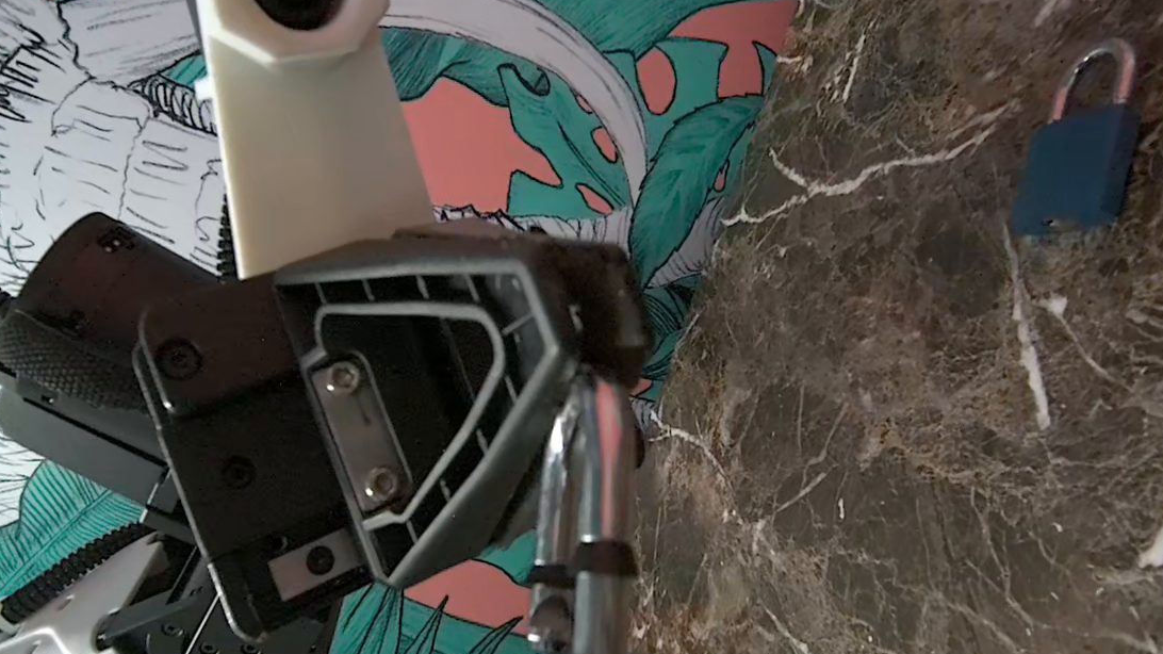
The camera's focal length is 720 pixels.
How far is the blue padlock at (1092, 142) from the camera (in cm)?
24.0
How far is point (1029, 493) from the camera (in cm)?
24.3
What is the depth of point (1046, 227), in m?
0.260
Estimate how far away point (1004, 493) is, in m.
0.253
